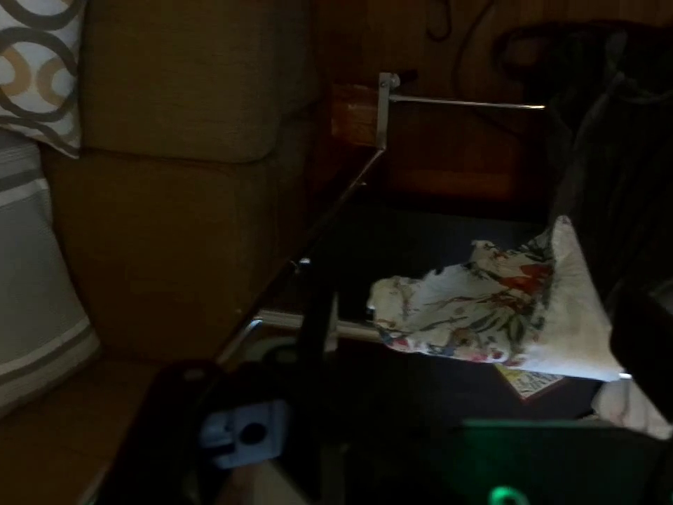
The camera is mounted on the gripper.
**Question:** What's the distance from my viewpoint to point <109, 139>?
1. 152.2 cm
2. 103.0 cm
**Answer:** 2

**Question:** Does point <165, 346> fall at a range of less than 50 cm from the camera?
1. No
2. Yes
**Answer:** 1

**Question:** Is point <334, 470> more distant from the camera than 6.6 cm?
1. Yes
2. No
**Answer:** 1

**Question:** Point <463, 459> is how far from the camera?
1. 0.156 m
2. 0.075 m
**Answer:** 2

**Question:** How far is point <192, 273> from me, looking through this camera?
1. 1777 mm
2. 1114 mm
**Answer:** 2

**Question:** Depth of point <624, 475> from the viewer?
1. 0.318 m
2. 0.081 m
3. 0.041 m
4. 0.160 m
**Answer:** 2

